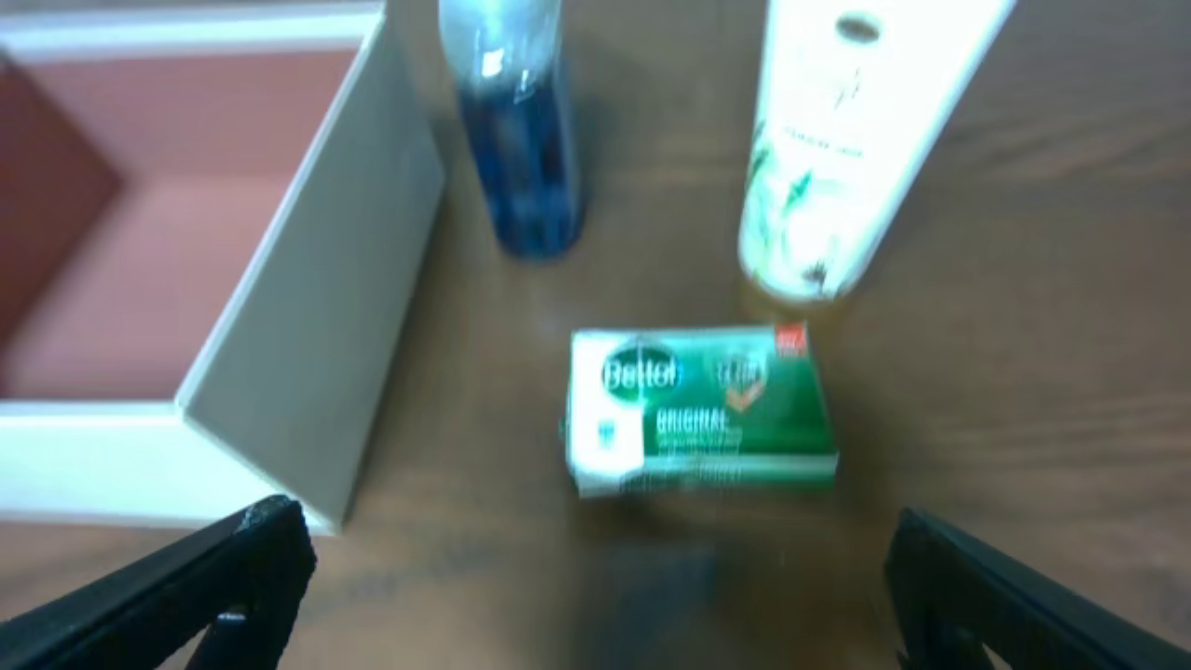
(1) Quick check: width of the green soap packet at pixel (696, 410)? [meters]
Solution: 0.053 meters
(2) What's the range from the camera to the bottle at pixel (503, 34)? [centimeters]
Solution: 20.3 centimeters
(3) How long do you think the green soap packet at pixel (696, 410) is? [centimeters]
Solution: 8.3 centimeters
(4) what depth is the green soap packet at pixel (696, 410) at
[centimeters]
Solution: 19.8 centimeters
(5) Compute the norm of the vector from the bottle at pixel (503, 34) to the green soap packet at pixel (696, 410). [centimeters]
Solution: 14.1 centimeters
